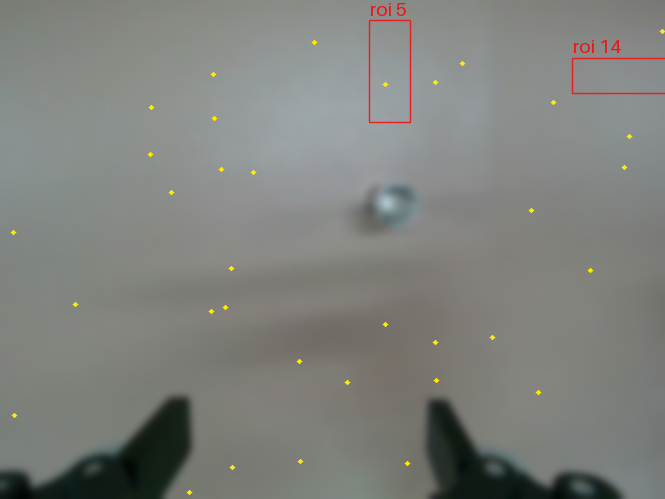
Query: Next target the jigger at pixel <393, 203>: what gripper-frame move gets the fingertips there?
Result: 7.3 cm right, 9.3 cm up and 29.1 cm forward
